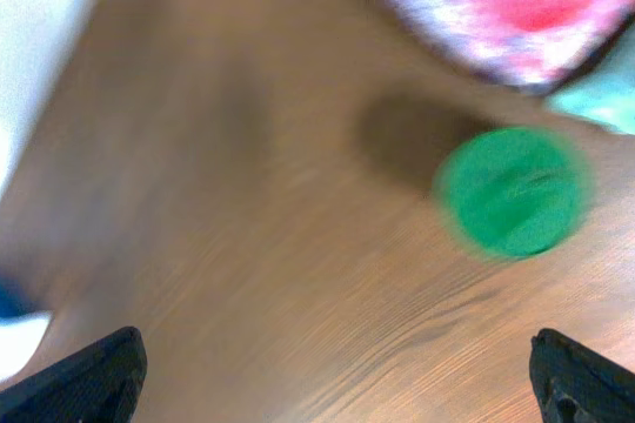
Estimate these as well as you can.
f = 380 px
Reading the photo left to right like a line of English text, do you come to the green lid before or after the photo's centre?
Answer: after
Of the two upright gridlines in a rule-of-thirds overlay, which one, right or left, is more distant from the green lid?
Answer: left
